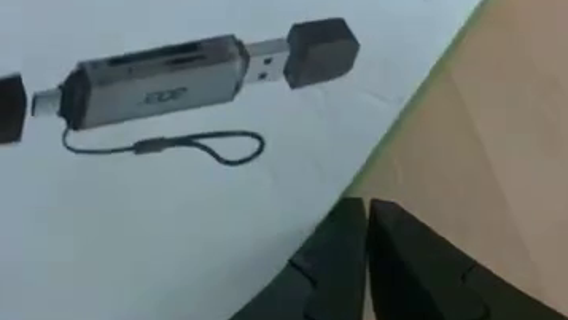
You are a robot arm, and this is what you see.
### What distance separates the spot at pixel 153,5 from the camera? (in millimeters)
109 millimeters

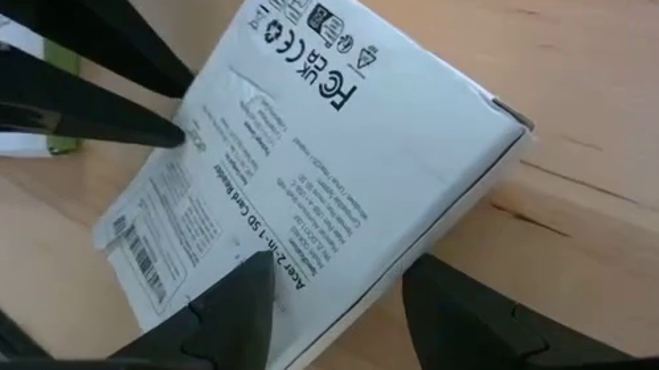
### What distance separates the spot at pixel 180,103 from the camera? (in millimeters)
157 millimeters

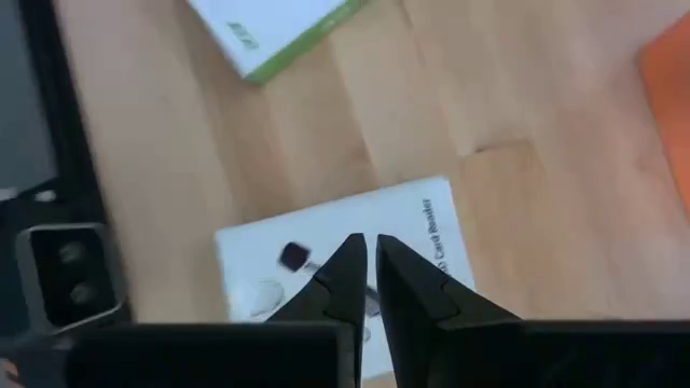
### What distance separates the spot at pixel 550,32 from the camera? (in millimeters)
199 millimeters

